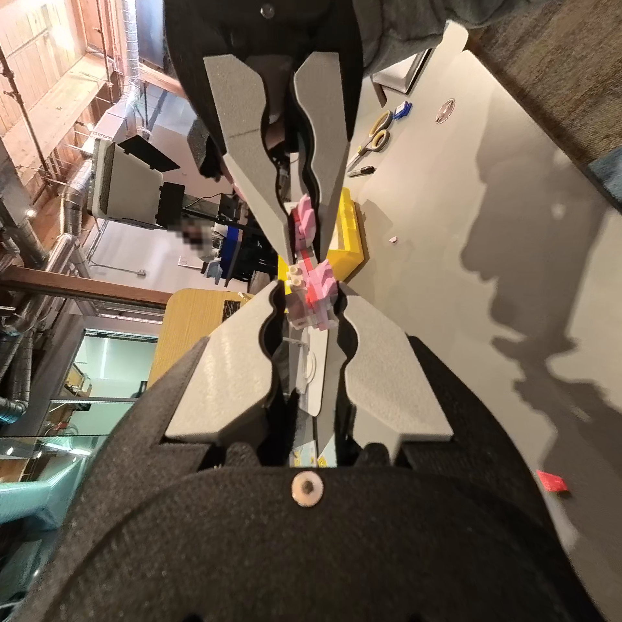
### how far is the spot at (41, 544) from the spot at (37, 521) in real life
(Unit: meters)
0.47

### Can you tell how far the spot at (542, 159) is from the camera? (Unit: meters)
0.28

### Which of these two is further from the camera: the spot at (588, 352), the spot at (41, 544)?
spot at (41, 544)

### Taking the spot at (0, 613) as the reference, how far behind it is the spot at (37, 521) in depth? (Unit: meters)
0.69

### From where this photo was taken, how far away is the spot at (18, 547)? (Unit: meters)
4.33

